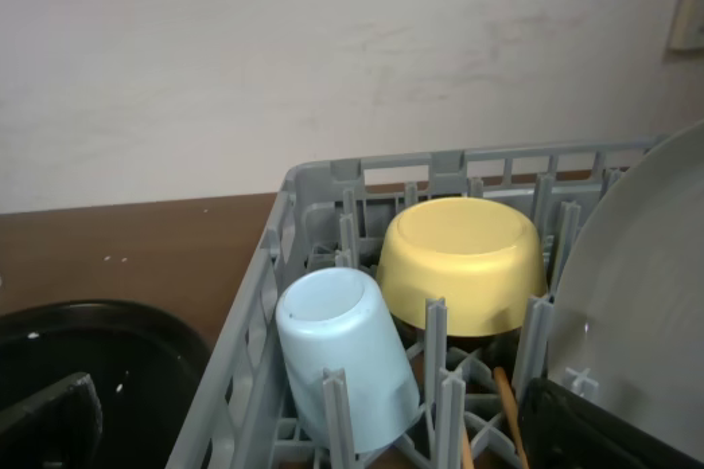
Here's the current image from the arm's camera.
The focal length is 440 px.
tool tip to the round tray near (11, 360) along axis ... 22.9 cm.
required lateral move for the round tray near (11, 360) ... Left.
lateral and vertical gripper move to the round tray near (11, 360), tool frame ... Left: 25.9 cm; down: 18.7 cm.
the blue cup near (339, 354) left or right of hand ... Right.
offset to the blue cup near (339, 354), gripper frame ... Right: 1.8 cm; down: 7.1 cm; forward: 10.1 cm.
